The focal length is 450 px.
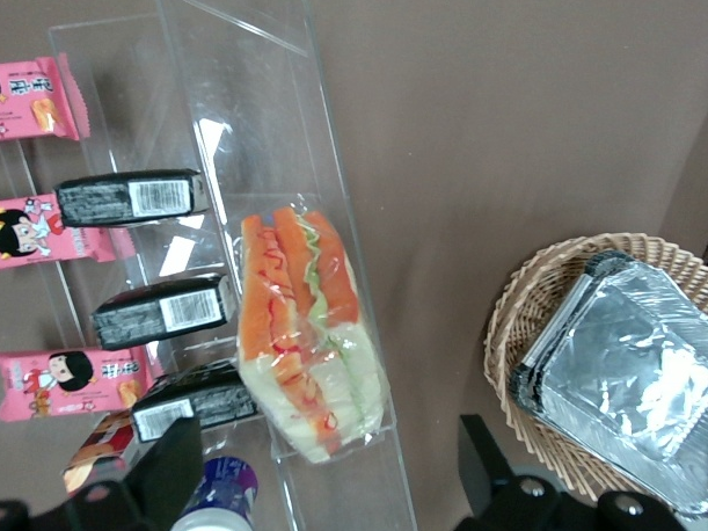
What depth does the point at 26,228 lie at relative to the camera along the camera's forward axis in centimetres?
31.8

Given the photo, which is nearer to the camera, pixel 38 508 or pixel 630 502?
pixel 630 502

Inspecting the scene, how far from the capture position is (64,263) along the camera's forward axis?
1.274ft

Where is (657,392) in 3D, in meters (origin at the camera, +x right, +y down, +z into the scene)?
(0.288, 0.121, 0.415)

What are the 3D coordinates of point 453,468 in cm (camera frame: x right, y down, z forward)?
(10.4, 21.2, 46.0)

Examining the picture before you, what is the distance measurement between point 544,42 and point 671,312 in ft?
0.898

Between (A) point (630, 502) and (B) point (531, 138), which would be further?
(B) point (531, 138)

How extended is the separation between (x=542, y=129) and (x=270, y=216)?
30.7 centimetres

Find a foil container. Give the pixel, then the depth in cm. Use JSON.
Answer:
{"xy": [628, 388], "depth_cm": 41.2}

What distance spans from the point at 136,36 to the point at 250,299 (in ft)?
1.009

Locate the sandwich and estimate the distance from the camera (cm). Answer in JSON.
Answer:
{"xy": [311, 336], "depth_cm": 16.6}

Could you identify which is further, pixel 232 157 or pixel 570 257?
pixel 570 257

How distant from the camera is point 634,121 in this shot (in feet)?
1.424

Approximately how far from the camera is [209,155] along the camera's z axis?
39.1 cm

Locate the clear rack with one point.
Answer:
[277,196]

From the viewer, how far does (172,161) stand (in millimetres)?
389

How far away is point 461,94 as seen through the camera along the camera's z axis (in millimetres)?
411

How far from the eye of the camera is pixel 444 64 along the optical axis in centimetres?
40.5

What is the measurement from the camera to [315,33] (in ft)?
1.276

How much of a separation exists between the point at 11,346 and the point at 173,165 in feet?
0.701
